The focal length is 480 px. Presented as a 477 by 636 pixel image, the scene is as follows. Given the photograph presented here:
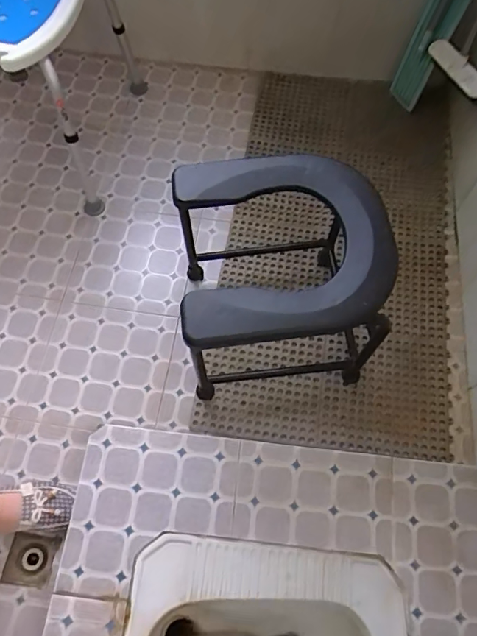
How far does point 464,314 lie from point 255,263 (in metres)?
0.551

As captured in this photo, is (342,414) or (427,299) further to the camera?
(427,299)

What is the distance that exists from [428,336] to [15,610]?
1.075 m

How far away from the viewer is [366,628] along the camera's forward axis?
0.858m

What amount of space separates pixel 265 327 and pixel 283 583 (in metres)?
0.477

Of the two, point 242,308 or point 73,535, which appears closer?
point 242,308

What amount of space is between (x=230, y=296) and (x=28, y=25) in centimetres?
80.7

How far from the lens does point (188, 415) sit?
1.080 metres

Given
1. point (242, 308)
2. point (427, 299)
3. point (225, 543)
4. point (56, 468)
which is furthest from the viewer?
point (427, 299)

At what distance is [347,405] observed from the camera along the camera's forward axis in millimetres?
1109

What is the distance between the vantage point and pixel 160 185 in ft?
4.492

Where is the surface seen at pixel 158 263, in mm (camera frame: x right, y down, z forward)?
(-213, -146, 1265)

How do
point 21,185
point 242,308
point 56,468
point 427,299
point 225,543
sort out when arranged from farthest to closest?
point 21,185, point 427,299, point 56,468, point 225,543, point 242,308

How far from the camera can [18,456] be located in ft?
3.428

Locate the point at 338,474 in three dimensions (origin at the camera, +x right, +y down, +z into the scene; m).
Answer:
(0.198, 0.310, 0.941)

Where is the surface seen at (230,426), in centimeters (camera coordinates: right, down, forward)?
(-1.9, 24.3, 106.5)

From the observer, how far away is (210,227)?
130.8 cm

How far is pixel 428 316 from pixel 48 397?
3.129 ft

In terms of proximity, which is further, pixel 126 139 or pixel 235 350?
pixel 126 139

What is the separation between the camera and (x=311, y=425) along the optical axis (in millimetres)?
1077

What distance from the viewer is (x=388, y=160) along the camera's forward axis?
1445 mm

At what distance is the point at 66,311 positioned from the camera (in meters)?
1.187

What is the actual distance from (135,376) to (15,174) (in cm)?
72.6
